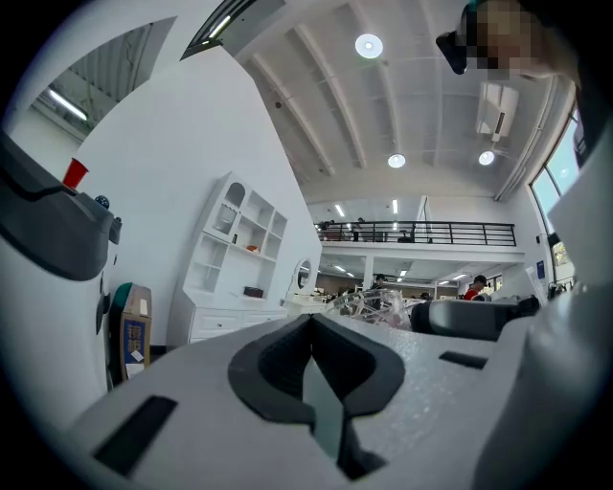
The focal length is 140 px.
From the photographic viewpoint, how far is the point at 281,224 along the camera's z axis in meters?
1.985

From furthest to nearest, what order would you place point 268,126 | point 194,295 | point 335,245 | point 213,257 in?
point 335,245
point 268,126
point 213,257
point 194,295

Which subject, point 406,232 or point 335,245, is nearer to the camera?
point 406,232

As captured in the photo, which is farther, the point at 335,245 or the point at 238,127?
the point at 335,245

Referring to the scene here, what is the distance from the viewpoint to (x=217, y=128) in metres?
1.238

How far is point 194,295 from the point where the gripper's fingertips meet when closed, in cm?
128.8

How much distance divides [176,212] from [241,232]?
75.5 cm

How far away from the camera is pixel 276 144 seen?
6.631 ft

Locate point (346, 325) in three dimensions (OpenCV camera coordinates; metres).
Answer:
(0.025, 0.053, 0.084)

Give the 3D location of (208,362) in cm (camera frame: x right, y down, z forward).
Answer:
(-4.4, 5.2, 4.6)

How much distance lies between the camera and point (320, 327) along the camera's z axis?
0.299 ft

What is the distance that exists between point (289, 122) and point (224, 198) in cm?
398.9

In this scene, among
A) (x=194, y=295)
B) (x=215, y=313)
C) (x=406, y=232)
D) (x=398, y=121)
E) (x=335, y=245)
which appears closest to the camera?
(x=215, y=313)

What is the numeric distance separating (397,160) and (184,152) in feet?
15.802

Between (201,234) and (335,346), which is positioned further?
(201,234)

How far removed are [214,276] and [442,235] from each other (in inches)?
191.51

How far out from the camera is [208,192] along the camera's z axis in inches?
50.67

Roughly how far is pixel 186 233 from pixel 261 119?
6.351ft

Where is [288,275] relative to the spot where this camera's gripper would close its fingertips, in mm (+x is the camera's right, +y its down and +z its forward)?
(-336, 488, 2344)

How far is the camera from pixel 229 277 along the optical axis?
5.046 ft

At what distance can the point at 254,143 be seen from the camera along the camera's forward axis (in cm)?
167.5

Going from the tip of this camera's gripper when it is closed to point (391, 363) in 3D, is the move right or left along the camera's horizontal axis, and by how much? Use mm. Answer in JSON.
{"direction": "right", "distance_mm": 28}

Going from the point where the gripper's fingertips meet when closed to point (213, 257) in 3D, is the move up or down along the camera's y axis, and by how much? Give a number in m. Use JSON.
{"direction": "down", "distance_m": 0.096}

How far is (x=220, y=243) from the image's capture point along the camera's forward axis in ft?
4.487

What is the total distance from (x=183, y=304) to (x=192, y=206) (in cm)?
91.0

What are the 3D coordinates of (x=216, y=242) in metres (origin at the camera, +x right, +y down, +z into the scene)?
(-0.937, -0.014, 1.352)

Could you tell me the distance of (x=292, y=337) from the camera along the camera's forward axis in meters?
0.080
